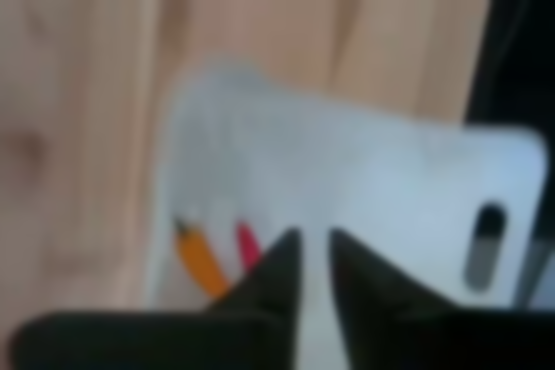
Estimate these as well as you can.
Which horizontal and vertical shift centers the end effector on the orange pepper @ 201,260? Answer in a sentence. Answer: The alignment correction needed for the orange pepper @ 201,260 in the gripper's frame is 6.2 centimetres to the left and 5.3 centimetres down.
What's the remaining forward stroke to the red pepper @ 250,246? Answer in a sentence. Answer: The forward distance from the fingertips along the gripper's axis to the red pepper @ 250,246 is 8.4 centimetres.
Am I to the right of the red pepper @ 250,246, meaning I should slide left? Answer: Yes
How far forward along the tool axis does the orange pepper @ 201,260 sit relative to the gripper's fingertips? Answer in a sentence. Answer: To be level with the orange pepper @ 201,260, the gripper must still advance 7.5 centimetres.
